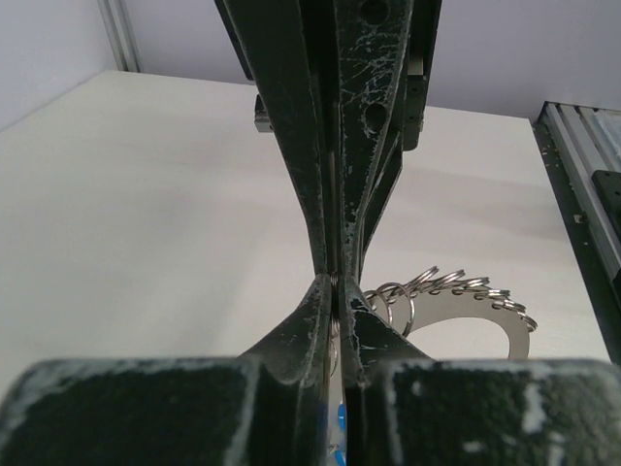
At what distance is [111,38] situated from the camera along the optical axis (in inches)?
29.12

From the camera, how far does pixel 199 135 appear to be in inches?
22.48

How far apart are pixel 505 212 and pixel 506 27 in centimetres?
33.1

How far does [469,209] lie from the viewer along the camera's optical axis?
0.453 metres

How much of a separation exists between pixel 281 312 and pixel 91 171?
31.0 cm

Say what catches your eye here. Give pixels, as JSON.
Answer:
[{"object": "band", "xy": [494, 325]}]

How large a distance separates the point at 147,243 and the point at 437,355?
0.932ft

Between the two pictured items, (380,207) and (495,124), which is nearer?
(380,207)

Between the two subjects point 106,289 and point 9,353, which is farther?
point 106,289

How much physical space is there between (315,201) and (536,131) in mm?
593

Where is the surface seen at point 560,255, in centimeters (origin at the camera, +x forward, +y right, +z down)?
(39.5, 24.7, 2.3)

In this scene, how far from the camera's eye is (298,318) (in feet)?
0.338

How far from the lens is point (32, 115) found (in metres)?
0.608

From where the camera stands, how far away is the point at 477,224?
431 millimetres

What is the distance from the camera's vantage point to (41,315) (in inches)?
13.69

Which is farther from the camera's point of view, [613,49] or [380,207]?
[613,49]

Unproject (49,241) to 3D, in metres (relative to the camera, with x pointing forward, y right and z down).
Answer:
(0.414, -0.247, 0.008)

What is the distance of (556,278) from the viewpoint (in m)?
0.373
